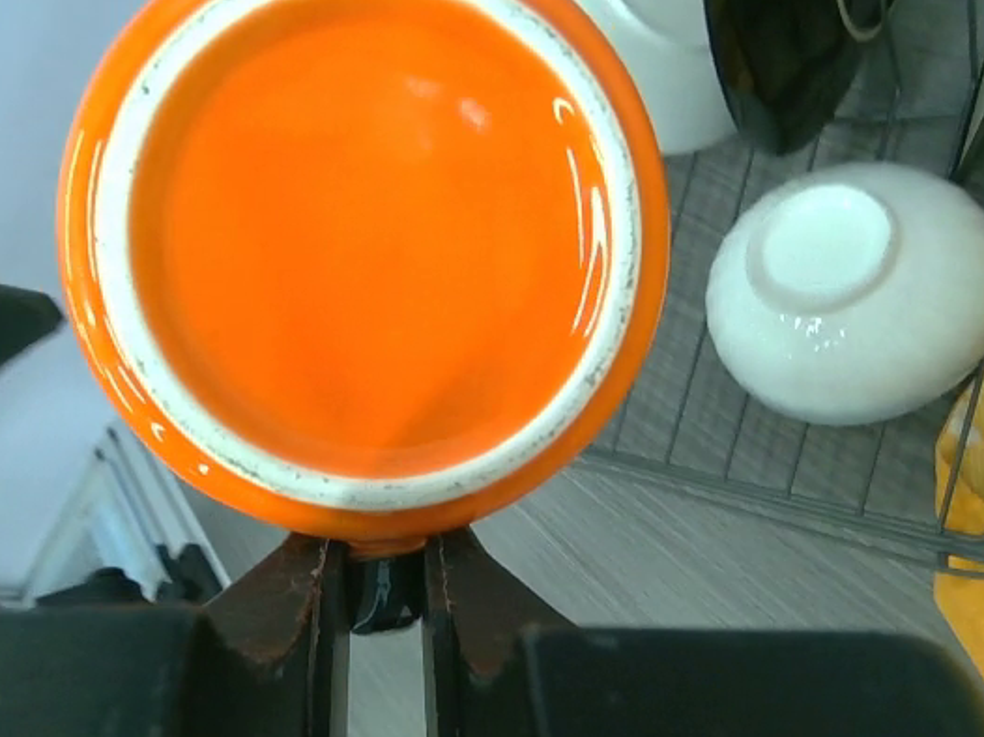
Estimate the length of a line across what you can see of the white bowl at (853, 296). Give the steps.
Actual span ≈ 10.9 cm
Opposite edges: (853, 165), (853, 423)
Apparent span = 423 - 165 = 258 px
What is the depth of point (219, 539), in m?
0.636
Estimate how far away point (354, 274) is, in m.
0.098
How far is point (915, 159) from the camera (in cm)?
35.4
